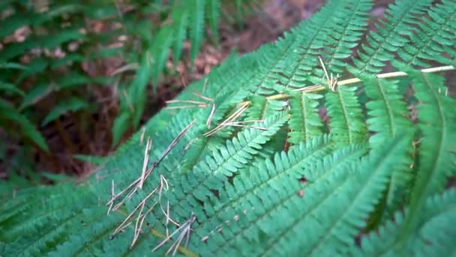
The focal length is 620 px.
how long is the brown pine needle located at (148, 170) actually, not in the image
Give it in centimeters.
around 7.0 centimetres

